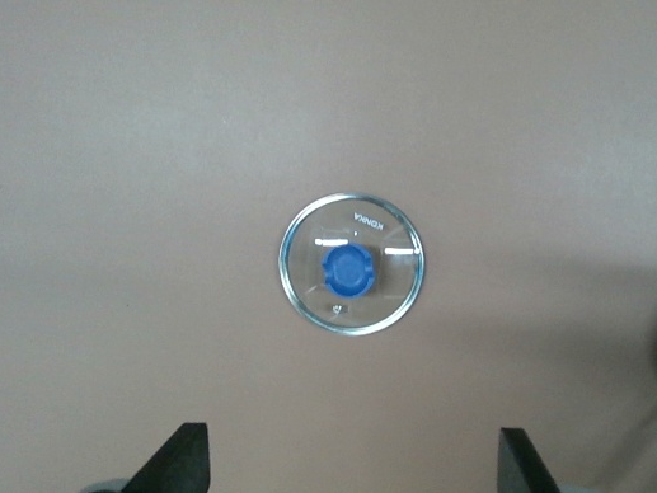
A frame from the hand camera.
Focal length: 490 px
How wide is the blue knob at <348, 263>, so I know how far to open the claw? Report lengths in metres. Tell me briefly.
The blue knob at <348, 263>: about 0.053 meters.
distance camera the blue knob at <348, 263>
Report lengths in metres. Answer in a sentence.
It's about 0.541 meters away.
